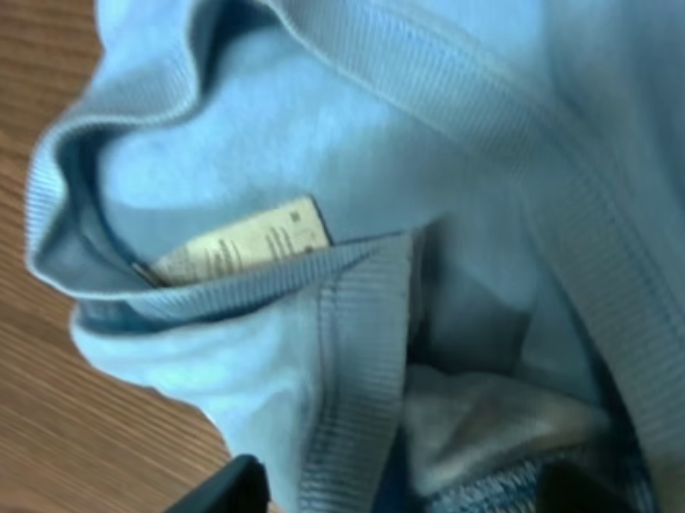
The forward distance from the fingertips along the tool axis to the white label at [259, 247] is 6.7 cm.
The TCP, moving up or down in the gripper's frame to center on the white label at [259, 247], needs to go 2.1 cm up.
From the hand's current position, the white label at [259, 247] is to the left.
